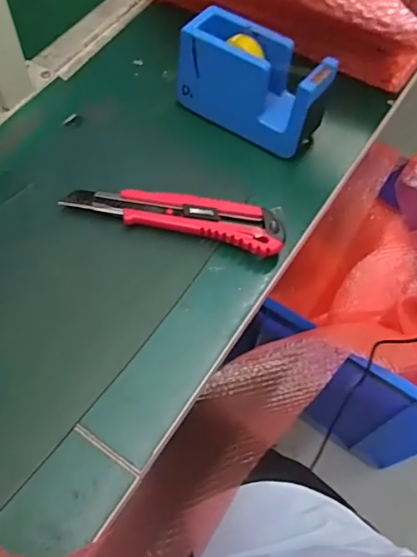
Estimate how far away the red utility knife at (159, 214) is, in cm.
41.4
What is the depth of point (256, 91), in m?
0.416
